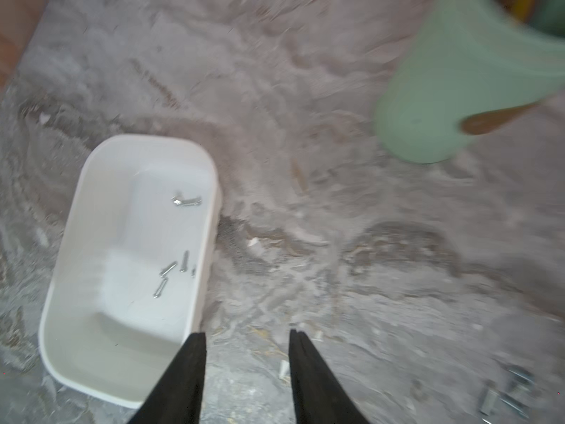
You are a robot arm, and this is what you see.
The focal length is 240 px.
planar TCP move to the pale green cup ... Right by 15.6 cm / up by 9.8 cm
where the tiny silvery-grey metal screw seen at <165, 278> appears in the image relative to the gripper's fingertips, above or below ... Above
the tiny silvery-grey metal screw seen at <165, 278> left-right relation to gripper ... Left
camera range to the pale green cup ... 16.0 cm
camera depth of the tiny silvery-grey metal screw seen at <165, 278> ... 29.3 cm
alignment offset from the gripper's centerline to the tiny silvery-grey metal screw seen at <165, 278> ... Left by 10.6 cm / down by 11.5 cm
